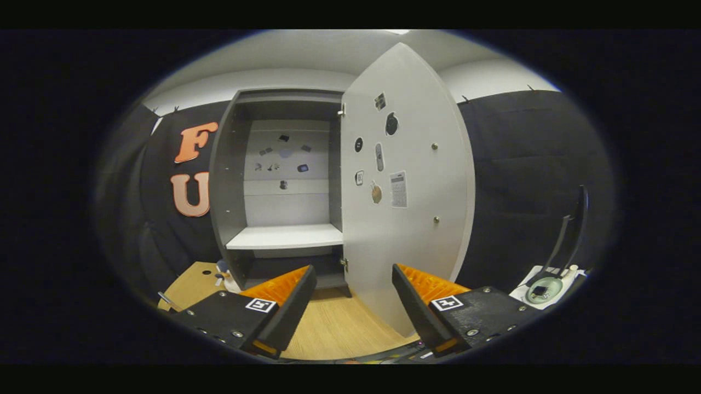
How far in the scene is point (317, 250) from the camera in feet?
2.65

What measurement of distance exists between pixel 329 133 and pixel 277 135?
0.799ft

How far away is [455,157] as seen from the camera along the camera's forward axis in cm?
14.1

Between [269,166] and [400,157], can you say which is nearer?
[400,157]

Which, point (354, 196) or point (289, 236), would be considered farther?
point (289, 236)

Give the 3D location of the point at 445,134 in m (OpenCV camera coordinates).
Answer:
(0.096, -0.078, 0.149)

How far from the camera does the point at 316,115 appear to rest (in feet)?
2.16

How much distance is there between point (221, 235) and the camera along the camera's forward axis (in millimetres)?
397

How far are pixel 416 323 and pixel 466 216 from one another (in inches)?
4.46

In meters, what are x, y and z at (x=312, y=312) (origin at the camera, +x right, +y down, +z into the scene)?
(-0.129, 0.421, 0.461)

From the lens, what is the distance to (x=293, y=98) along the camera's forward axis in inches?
18.72

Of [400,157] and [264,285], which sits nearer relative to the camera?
[264,285]

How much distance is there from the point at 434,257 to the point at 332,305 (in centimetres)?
49.8

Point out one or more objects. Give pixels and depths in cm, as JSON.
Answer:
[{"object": "open door", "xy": [405, 208], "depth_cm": 22.6}]

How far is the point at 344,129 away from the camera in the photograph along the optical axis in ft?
1.52

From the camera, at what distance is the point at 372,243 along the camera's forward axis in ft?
1.07

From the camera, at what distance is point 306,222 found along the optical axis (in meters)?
0.77

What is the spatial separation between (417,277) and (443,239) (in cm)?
7.0
